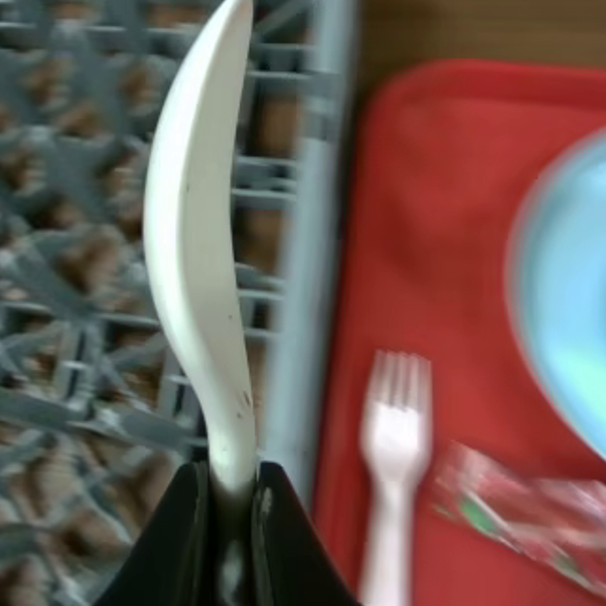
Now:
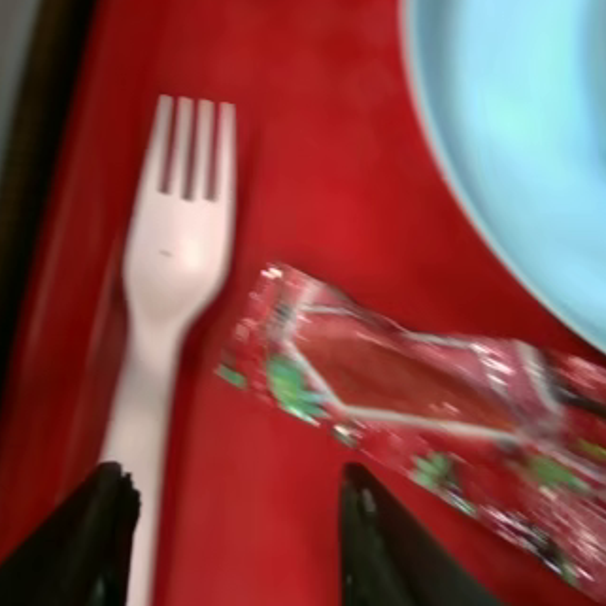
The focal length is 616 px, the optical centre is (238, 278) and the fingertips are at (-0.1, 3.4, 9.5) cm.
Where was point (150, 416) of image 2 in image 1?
[398, 533]
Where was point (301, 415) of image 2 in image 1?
[486, 532]
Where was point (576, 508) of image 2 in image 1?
out of view
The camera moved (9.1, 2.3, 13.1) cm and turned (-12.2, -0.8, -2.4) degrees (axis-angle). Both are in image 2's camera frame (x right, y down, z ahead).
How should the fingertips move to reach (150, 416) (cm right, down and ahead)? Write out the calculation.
Same point in image 1: (398, 533)
Lens distortion: small
Without the rotation = (398, 533) rotated by (12.2, 0.8, 2.4) degrees = (389, 397)
Shift in x = 389 - 150 = 239 px
Pixels from centre = 389 - 238 = 151 px
Depth = (focal length × move right - pixels from centre × move ahead) / shift = (616 × 9.1 - 151 × 13.1) / 239 = (5605.6 - 1978.1) / 239 = 3627.5 / 239 = 15.2 cm
Right of the camera = (x - centre x) × depth / focal length = (150 - 238) × 15.2 / 616 = -2.2 cm
Down from the camera = (y - centre y) × depth / focal length = (416 - 278) × 15.2 / 616 = 3.4 cm
Offset = (right, down, depth) - fingertips = (-2.2, 3.4, 15.2) - (-0.1, 3.4, 9.5) = (-2.1, 0.0, 5.7) cm
Between the fingers? no
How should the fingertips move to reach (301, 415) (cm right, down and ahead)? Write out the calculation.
Same point in image 1: (486, 532)
Lens distortion: small
Without the rotation = (486, 532) rotated by (12.2, 0.8, 2.4) degrees = (473, 399)
Shift in x = 473 - 301 = 172 px
Pixels from centre = 473 - 238 = 235 px
Depth = (focal length × move right - pixels from centre × move ahead) / shift = (616 × 9.1 - 235 × 13.1) / 172 = (5605.6 - 3078.5) / 172 = 2527.1 / 172 = 14.7 cm
Right of the camera = (x - centre x) × depth / focal length = (301 - 238) × 14.7 / 616 = 1.5 cm
Down from the camera = (y - centre y) × depth / focal length = (415 - 278) × 14.7 / 616 = 3.3 cm
Offset = (right, down, depth) - fingertips = (1.5, 3.3, 14.7) - (-0.1, 3.4, 9.5) = (1.6, -0.1, 5.2) cm
Between the fingers? no
